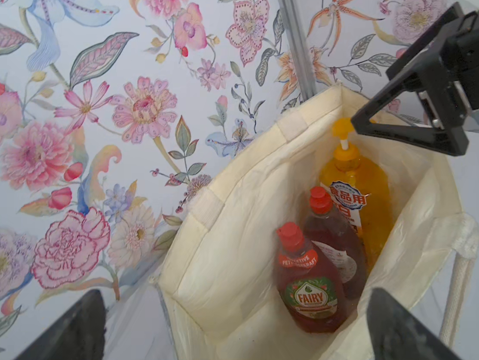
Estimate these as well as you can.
Estimate how much forward motion is left before the fingertips come level with the Fairy-labelled dark red bottle at pixel (311, 292). Answer in a sentence.
=> The forward distance from the fingertips along the tool axis to the Fairy-labelled dark red bottle at pixel (311, 292) is 8.2 inches.
My fingers vs the Fairy-labelled dark red bottle at pixel (311, 292): how far apart, left to right? Answer in a sentence.
=> For the fingers to line up with the Fairy-labelled dark red bottle at pixel (311, 292), the hand should shift 4.1 inches to the right.
